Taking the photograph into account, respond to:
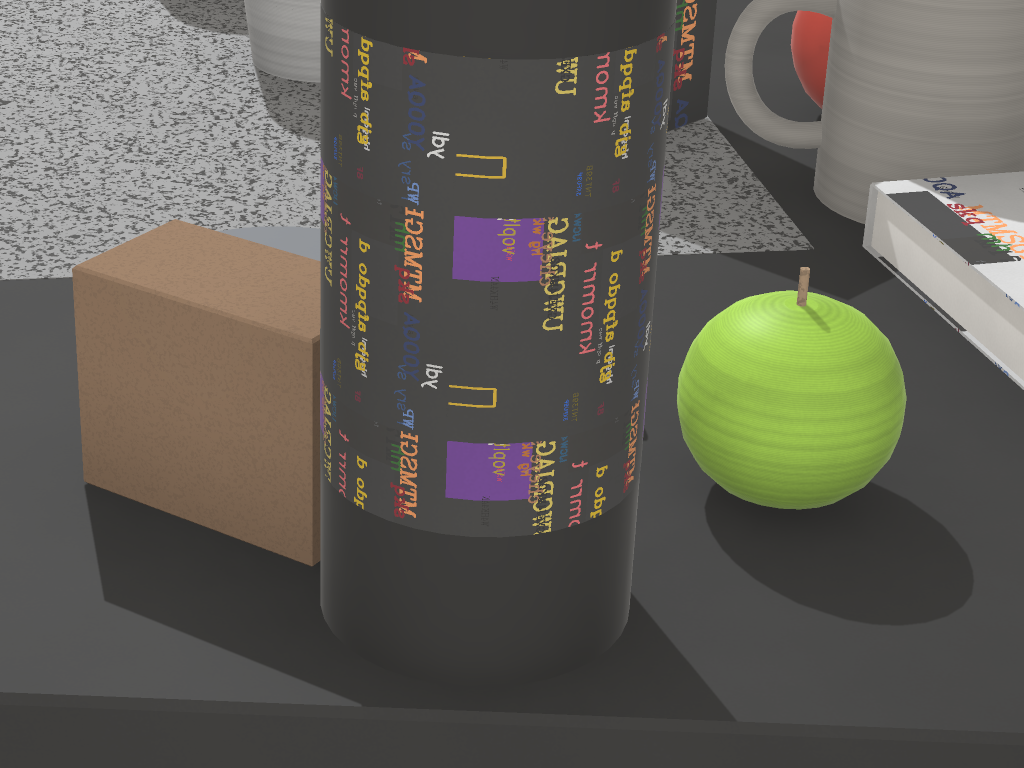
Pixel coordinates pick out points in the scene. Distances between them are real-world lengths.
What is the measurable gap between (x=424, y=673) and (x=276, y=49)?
43.5 cm

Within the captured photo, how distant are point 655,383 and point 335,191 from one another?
200 mm

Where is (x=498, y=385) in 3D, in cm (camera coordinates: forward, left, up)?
(45.3, 0.3, 0.0)

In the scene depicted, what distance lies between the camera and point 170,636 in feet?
1.644

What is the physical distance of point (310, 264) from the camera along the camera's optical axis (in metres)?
0.543

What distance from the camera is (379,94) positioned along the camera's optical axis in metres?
0.433

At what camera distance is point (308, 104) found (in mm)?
843

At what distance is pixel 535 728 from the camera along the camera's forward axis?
0.479 m

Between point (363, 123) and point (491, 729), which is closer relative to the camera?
point (363, 123)

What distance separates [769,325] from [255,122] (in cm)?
33.4

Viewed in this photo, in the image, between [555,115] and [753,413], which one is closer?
[555,115]

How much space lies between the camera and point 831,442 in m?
0.537

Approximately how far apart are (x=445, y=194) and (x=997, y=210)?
0.322 meters

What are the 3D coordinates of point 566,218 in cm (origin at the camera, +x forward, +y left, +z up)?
(44.0, -1.1, 3.4)

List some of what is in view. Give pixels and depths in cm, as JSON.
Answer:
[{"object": "mug", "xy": [897, 92], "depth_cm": 72.8}]

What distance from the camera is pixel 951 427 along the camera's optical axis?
61.5 cm

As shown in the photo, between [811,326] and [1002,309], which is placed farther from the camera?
[1002,309]

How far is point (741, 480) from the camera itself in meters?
0.549
